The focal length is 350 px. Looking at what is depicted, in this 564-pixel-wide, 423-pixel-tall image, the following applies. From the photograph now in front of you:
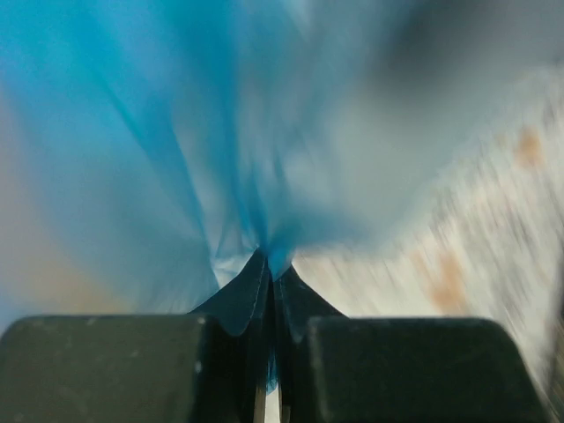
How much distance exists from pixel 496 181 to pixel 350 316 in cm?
29.0

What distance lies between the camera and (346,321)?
3.4 cm

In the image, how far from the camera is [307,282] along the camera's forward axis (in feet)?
1.645

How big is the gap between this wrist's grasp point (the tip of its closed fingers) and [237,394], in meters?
0.096

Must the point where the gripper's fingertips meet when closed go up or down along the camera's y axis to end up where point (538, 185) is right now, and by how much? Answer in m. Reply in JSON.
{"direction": "up", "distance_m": 0.059}

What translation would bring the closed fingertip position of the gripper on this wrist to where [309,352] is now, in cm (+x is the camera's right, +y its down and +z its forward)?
(0.5, -0.3, -11.3)

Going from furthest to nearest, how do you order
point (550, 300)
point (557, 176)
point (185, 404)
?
1. point (557, 176)
2. point (550, 300)
3. point (185, 404)

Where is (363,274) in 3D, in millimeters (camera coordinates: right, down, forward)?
(123, 83, 482)

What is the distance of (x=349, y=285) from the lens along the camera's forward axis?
1.570 ft

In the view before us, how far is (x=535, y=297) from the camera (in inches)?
15.85

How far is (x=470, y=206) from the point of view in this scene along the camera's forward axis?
488 millimetres

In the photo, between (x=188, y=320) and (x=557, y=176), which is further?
(x=557, y=176)

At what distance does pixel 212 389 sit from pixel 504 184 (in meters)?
0.571

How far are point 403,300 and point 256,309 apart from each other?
1.348 feet

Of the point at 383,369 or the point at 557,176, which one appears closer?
the point at 383,369

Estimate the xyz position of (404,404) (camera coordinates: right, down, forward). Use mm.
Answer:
(11, 16, 29)

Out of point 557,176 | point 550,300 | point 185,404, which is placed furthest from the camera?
point 557,176

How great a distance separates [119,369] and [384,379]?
0.024m

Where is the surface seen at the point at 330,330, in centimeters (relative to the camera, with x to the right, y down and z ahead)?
(0.5, 1.1, 3.3)

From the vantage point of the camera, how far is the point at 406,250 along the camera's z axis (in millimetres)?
482

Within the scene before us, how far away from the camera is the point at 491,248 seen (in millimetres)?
448

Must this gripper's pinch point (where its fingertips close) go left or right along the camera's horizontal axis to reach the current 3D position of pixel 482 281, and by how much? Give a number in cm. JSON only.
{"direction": "right", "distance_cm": 26.2}

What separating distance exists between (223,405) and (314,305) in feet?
0.164

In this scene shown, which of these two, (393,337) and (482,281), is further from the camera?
(482,281)

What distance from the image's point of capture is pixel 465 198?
0.497 metres

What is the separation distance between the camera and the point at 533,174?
19.15 inches
